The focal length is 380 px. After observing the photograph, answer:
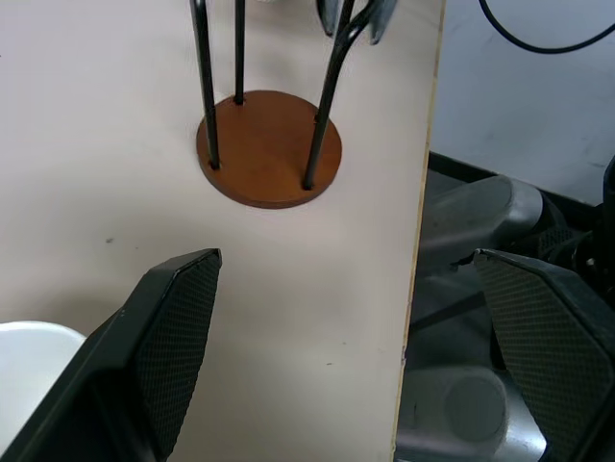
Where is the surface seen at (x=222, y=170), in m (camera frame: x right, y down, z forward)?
(-0.058, -0.042, 0.259)

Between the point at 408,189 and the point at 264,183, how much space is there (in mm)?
109

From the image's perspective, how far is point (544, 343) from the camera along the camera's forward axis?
0.074 meters

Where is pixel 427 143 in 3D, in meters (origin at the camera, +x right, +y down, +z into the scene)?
(0.099, -0.073, 0.313)

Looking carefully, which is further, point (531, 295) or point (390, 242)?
point (390, 242)

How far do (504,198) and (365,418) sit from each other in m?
0.309

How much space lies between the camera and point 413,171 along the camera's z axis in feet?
0.970

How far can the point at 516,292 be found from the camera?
8.5 cm

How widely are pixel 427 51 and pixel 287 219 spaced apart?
239mm

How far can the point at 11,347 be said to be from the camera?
0.132 meters

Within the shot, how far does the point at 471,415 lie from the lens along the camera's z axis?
33.6 cm

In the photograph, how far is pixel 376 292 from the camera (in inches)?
9.69

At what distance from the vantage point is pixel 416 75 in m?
0.348

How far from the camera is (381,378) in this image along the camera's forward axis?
0.731ft

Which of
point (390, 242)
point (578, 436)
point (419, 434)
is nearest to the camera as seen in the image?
point (578, 436)

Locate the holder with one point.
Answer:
(270, 143)

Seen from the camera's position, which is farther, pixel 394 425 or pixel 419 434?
pixel 419 434
